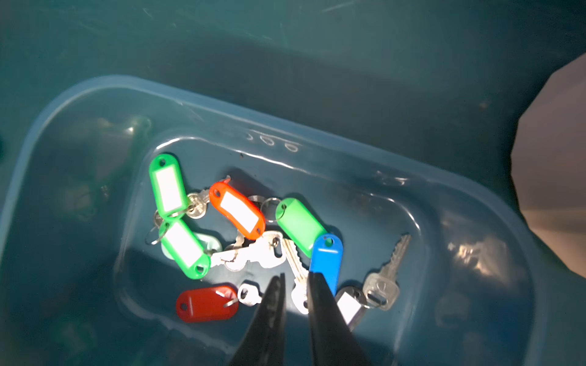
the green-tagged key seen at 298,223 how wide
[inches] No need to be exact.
1 inch
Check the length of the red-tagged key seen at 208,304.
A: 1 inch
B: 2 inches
B: 2 inches
